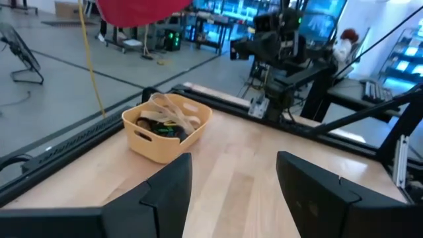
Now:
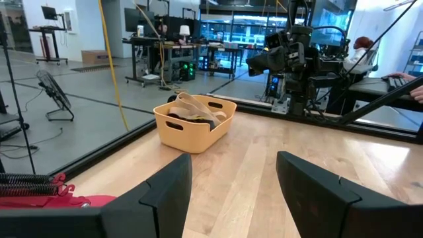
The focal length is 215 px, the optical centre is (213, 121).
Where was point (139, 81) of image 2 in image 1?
[120, 46]
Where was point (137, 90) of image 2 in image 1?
[117, 57]
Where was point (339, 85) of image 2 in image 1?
[319, 85]
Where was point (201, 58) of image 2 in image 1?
[189, 27]
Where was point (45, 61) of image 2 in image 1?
[11, 8]
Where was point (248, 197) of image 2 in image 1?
[209, 221]
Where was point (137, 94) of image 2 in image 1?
[117, 61]
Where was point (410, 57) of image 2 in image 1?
[391, 53]
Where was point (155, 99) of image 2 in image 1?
[136, 68]
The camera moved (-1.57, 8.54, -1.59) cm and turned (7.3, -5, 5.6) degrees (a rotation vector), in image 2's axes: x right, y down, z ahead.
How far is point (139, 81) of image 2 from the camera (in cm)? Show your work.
Same point in image 1: (120, 46)
Lens distortion: small
Without the rotation = (120, 46) rotated by (-7.3, 5, -5.6) degrees = (139, 85)
Parallax in y = 85 - 81 = 4 px, too small to triangulate
Depth ~ 461.5 cm
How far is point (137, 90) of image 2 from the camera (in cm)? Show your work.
Same point in image 1: (117, 57)
Lens distortion: small
Without the rotation = (117, 57) rotated by (-7.3, 5, -5.6) degrees = (137, 96)
Parallax in y = 96 - 90 = 6 px, too small to triangulate
Depth ~ 406.9 cm
